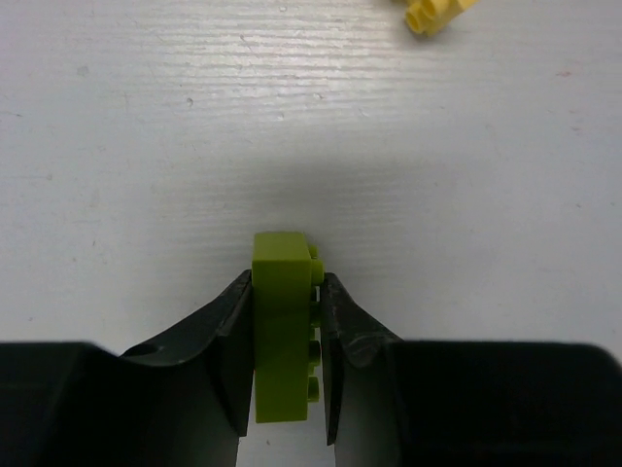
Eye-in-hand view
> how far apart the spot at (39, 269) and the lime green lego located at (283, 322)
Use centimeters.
11.3 centimeters
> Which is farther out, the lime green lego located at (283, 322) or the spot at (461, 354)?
the lime green lego located at (283, 322)
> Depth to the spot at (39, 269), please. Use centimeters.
16.2 centimeters
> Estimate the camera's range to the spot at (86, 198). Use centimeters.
15.5 centimeters
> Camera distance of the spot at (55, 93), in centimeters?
14.4 centimeters
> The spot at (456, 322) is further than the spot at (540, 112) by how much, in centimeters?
2.3 centimeters
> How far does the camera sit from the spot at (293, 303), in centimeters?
12.8 centimeters
